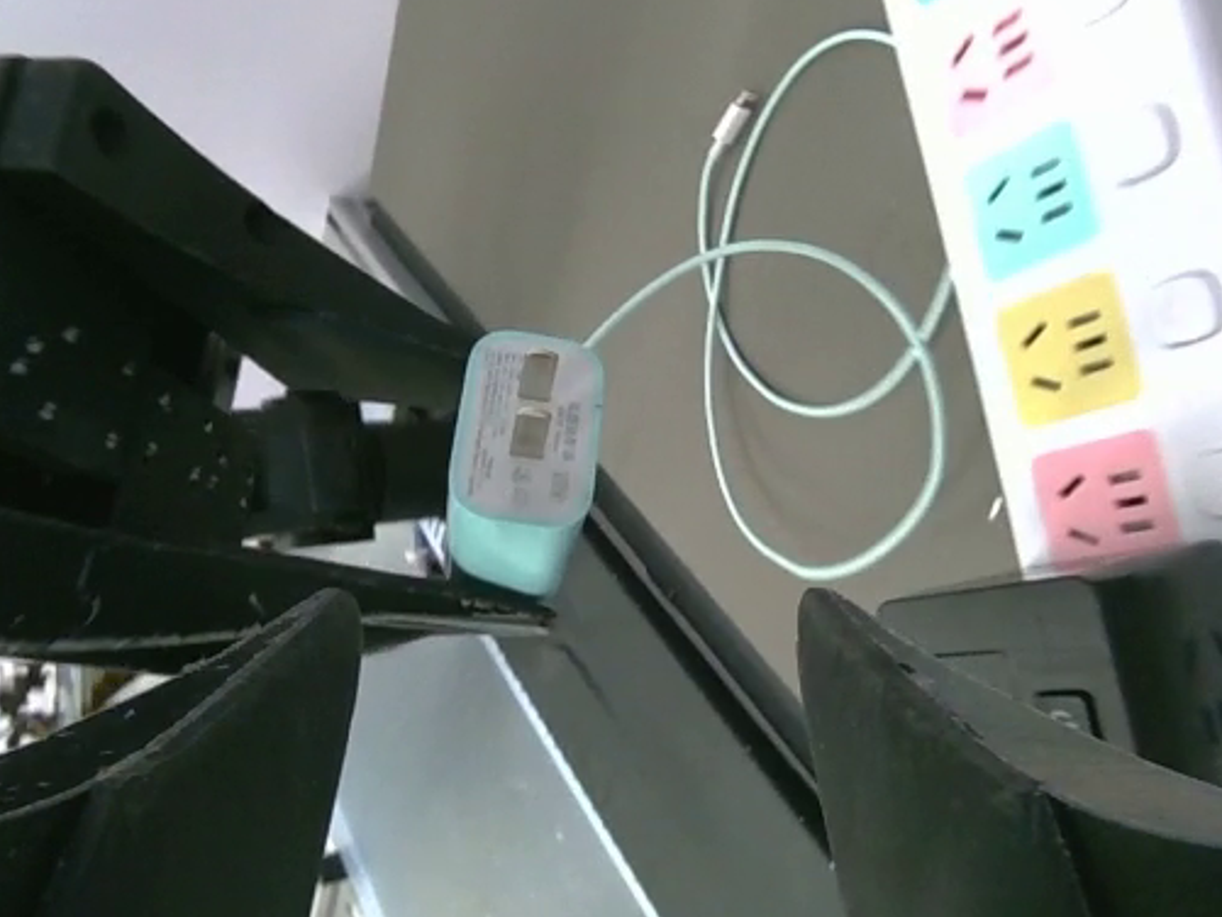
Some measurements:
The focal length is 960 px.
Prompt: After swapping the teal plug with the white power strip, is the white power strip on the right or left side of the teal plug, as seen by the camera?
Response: left

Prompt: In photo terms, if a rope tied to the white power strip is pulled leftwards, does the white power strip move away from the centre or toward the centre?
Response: toward the centre

